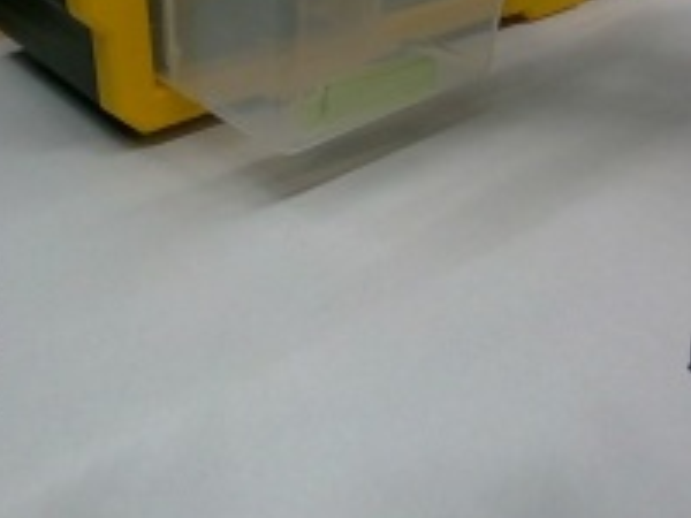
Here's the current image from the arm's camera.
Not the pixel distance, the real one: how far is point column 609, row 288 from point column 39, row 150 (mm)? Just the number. 218
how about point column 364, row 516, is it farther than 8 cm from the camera yes
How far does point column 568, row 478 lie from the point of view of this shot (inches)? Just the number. 7.2
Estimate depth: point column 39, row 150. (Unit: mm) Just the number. 292
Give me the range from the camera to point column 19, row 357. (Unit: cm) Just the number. 20.0
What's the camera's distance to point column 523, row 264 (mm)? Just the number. 249
